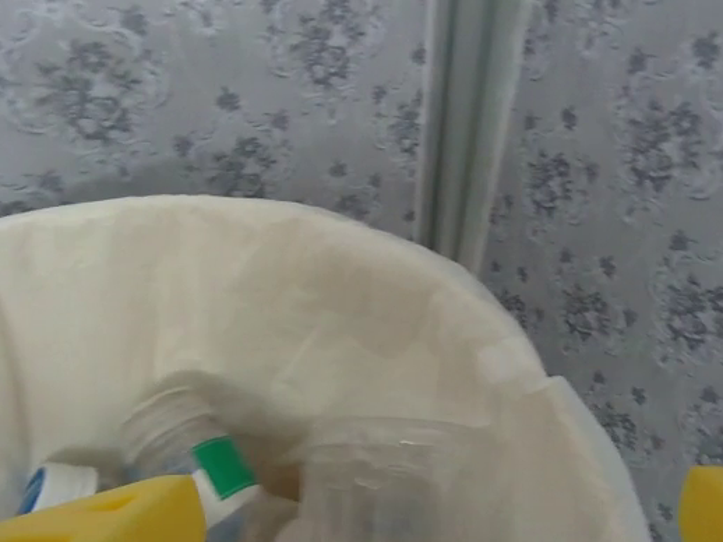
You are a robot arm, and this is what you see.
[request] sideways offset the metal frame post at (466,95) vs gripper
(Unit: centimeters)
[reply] right by 2.0 centimeters
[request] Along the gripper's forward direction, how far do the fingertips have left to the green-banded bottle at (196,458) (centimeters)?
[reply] 11.0 centimeters
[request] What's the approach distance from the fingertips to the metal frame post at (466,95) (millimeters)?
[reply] 281 millimeters
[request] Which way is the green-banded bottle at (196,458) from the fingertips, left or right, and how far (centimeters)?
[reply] left by 10.3 centimeters
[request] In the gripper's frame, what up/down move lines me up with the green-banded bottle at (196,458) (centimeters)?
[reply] down by 9.2 centimeters
